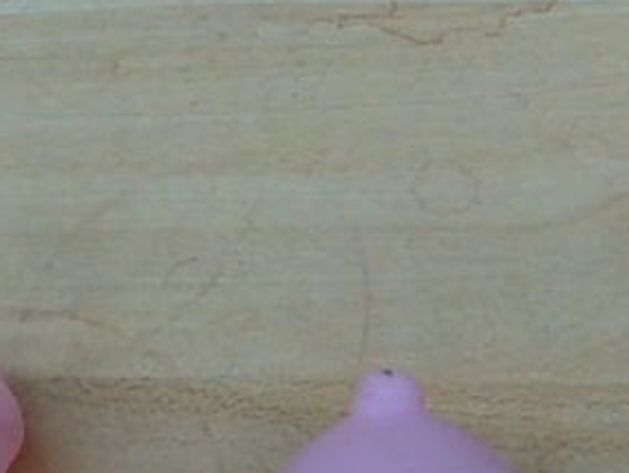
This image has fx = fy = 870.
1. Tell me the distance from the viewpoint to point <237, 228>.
approximately 12.5 centimeters
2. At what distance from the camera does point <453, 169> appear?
approximately 12.7 centimeters
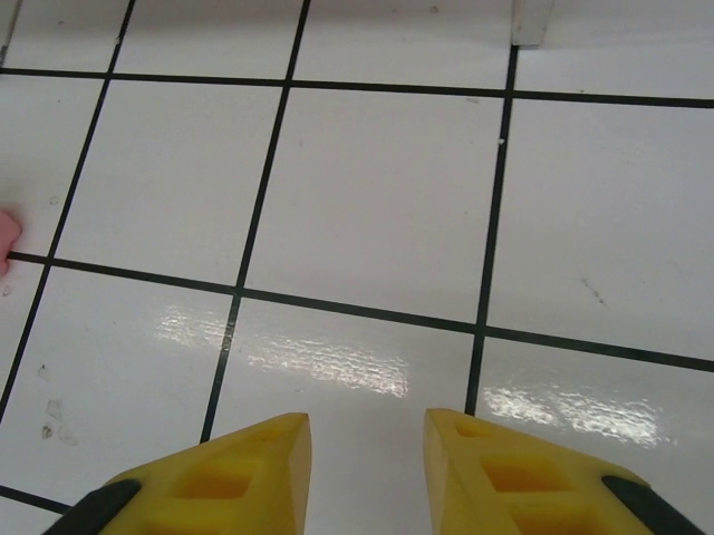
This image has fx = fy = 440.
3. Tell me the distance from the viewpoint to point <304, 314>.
approximately 18.0 centimeters
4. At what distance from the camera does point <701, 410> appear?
approximately 14.7 centimeters
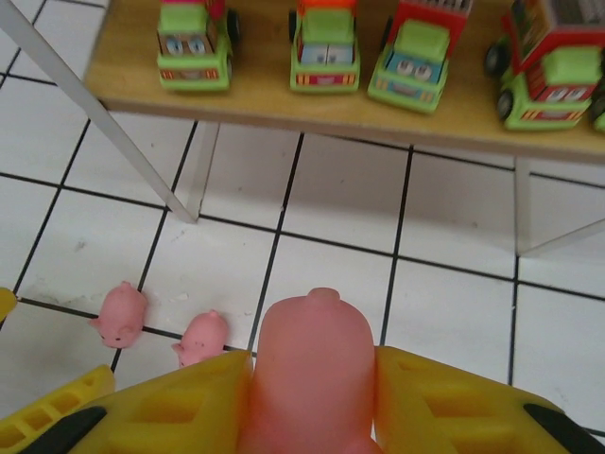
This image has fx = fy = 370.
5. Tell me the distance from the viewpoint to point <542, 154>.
approximately 16.4 centimeters
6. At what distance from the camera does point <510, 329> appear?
approximately 29.3 centimeters
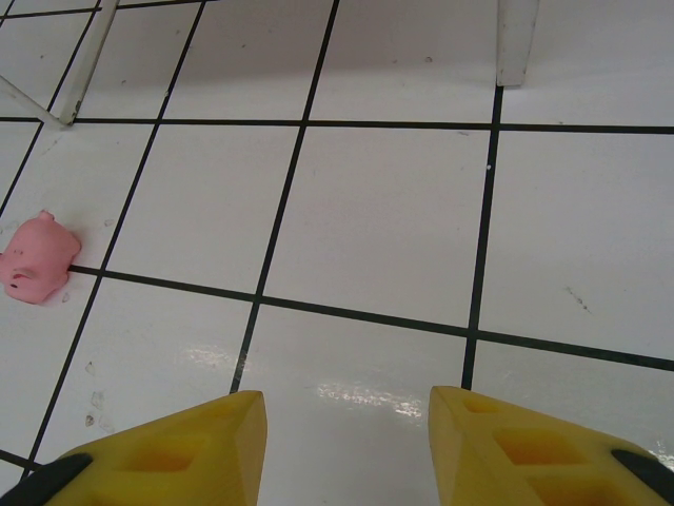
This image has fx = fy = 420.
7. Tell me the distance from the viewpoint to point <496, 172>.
approximately 19.2 centimeters
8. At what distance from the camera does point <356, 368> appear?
approximately 17.9 centimeters
